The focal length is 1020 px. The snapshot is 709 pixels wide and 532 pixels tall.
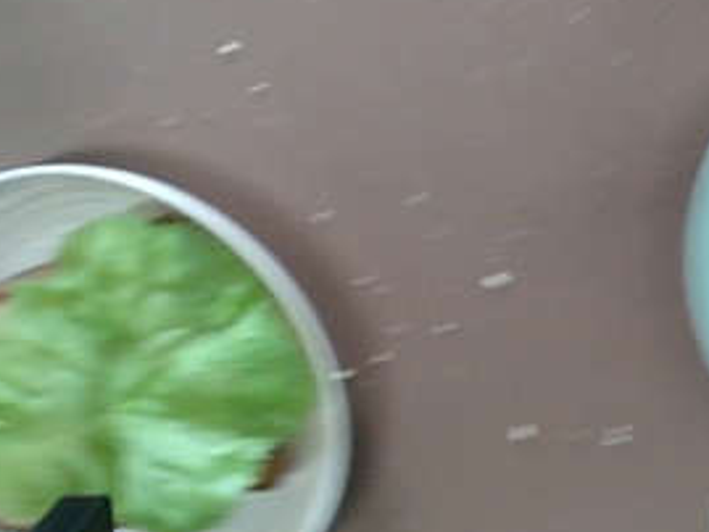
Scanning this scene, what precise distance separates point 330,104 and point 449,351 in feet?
0.35

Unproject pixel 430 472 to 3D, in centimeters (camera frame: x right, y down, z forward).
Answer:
(3.2, 8.3, 42.5)

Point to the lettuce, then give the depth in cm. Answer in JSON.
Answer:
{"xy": [127, 375], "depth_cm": 42.3}

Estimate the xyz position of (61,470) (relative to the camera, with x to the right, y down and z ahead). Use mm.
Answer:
(-117, 82, 446)

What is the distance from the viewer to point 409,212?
0.38 meters

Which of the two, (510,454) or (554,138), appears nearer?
(554,138)

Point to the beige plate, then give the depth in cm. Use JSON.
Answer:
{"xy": [322, 443], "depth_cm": 41.4}

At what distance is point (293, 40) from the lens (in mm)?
371

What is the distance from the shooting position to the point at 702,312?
334 millimetres

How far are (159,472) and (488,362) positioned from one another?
14.3cm

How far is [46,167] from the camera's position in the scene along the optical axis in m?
0.39

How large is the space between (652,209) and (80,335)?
228mm

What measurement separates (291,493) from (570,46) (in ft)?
0.70

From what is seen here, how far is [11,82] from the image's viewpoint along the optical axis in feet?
1.36

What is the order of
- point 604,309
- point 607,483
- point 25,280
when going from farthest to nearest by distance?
point 25,280, point 607,483, point 604,309

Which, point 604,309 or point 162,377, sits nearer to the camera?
point 604,309

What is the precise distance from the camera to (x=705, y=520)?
1.297 feet

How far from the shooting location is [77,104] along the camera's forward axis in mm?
408

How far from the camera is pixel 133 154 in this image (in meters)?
0.41
